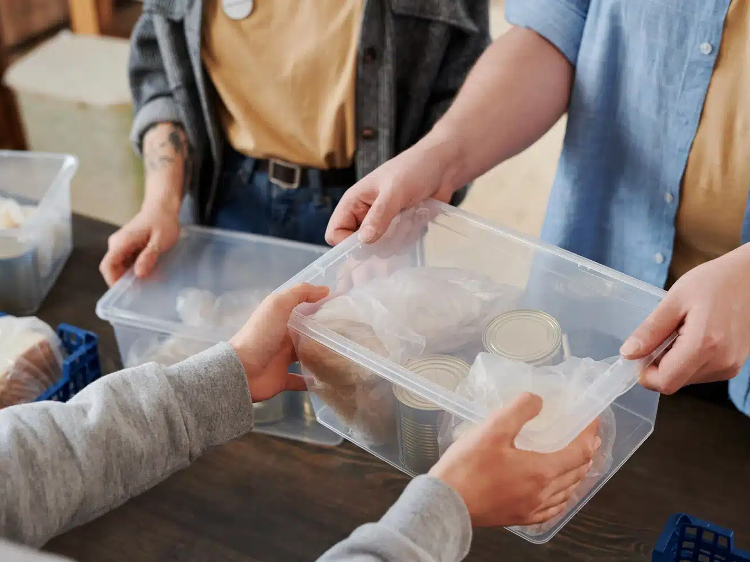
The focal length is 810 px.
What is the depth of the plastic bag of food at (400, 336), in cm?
83.3
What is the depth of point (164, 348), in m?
1.08
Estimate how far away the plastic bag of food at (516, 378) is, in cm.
73.2
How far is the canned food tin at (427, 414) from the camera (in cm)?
78.9
